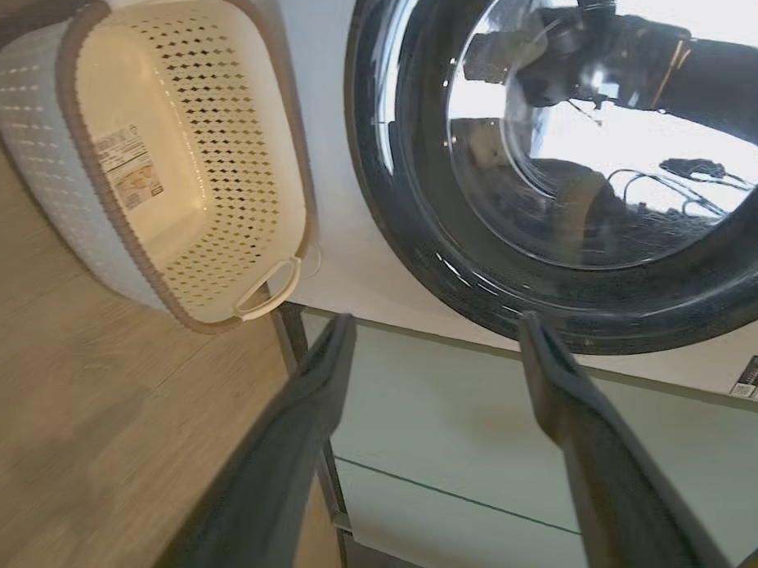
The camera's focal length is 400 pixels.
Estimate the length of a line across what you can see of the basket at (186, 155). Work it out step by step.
Physical size: about 24.0 cm
Opposite edges: (47, 213), (285, 114)
Apparent size = sqrt((285 - 47)^2 + (213 - 114)^2) = 258 px
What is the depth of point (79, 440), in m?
0.424
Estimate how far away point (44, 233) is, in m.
0.366
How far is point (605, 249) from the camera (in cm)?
44.4
